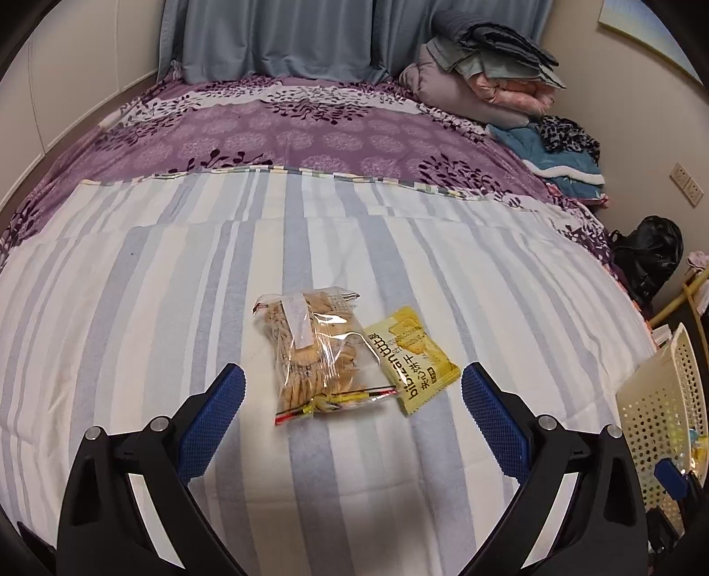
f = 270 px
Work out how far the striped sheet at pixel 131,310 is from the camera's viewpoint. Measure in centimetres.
18.3 cm.
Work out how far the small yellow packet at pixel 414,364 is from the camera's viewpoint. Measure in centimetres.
18.7 cm.
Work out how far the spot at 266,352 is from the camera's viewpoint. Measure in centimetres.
18.9 cm.
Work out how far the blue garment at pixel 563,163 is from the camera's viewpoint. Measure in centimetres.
79.1 cm.
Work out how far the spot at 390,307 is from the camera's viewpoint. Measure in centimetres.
23.3 cm.
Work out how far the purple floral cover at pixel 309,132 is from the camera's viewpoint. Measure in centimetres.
58.2 cm.
